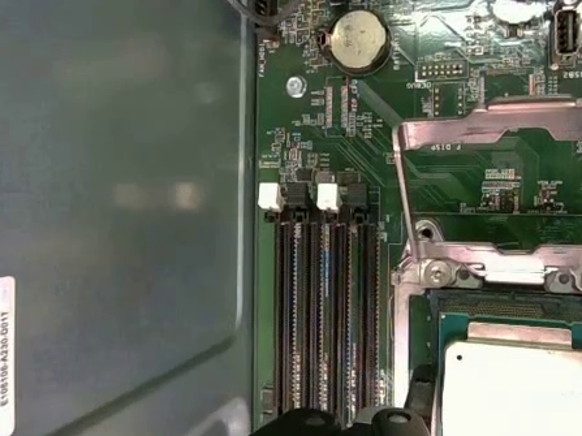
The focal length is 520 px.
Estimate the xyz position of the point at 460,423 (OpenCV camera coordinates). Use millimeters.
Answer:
(41, 50, 126)

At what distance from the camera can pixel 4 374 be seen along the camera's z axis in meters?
0.090

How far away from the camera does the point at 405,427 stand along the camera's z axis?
108 mm

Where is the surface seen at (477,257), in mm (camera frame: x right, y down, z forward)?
(51, 11, 140)

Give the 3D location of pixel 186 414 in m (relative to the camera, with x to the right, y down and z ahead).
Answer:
(-0.028, 0.053, 0.142)

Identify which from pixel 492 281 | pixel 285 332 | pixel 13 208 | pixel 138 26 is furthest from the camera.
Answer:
pixel 285 332

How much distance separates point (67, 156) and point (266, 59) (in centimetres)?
8.2

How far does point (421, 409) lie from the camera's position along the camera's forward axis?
126mm

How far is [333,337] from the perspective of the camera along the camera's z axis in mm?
160

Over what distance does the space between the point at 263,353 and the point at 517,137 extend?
10.2 centimetres

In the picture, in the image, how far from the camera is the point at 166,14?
12.8cm

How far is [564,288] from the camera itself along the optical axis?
0.132m

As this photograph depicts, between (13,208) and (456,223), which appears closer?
(13,208)

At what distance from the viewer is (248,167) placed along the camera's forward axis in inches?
6.58

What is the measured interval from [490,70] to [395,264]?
0.205ft

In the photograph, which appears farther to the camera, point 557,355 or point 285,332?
point 285,332

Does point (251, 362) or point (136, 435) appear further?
point (251, 362)

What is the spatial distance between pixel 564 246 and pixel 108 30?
122 millimetres

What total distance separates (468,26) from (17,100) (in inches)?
4.61

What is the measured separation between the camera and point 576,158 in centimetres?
13.5

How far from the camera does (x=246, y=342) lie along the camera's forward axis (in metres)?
0.171

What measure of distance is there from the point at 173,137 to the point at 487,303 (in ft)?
0.312

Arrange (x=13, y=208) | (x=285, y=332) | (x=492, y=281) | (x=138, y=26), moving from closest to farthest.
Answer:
(x=13, y=208), (x=138, y=26), (x=492, y=281), (x=285, y=332)
